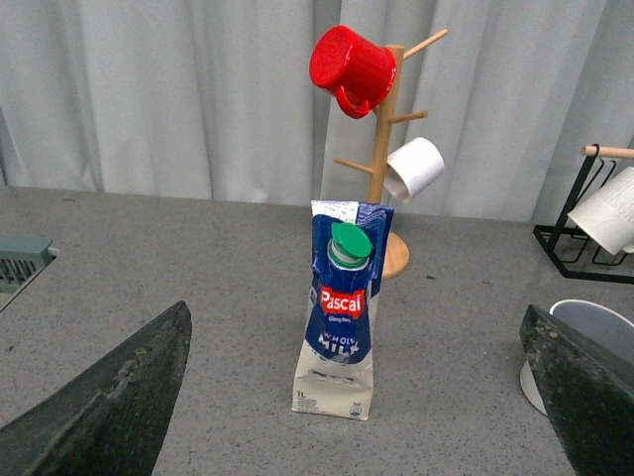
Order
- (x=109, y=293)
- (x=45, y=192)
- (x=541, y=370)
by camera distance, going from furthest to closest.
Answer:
1. (x=45, y=192)
2. (x=109, y=293)
3. (x=541, y=370)

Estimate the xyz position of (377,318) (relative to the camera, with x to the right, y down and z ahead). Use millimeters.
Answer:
(76, 92, 491)

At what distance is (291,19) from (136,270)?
16.15 inches

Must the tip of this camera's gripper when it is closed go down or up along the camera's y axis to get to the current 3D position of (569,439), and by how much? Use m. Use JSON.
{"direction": "down", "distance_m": 0.023}

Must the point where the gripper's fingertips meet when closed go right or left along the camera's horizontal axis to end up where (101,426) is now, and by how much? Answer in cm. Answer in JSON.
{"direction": "left", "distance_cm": 4.6}

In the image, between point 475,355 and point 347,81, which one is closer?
point 347,81

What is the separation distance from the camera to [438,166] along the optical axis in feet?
1.720

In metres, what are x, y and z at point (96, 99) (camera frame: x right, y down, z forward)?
(-0.355, -0.233, 0.632)

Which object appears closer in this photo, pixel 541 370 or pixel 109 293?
pixel 541 370

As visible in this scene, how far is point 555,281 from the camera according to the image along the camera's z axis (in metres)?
0.575

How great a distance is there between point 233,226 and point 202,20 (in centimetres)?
30.9

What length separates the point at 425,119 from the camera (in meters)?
0.607

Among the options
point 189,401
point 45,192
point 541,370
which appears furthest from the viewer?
point 45,192

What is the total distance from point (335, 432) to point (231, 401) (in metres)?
0.104

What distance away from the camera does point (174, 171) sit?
69.3 cm

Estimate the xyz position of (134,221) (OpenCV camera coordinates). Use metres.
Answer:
(-0.299, -0.037, 0.646)

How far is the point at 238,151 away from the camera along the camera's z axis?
0.676 m

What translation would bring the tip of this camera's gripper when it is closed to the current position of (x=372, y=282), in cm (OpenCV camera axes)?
(2.9, 0.8, 17.8)

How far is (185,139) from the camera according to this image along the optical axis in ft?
2.162

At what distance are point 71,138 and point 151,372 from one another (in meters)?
0.749

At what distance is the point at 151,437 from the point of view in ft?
0.265

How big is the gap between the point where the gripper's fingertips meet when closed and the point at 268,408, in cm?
31.5

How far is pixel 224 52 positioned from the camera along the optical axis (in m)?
0.592

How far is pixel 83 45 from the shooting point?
0.591m

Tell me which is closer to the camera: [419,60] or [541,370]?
[541,370]

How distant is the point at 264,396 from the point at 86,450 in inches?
13.73

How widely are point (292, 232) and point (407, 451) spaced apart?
0.376m
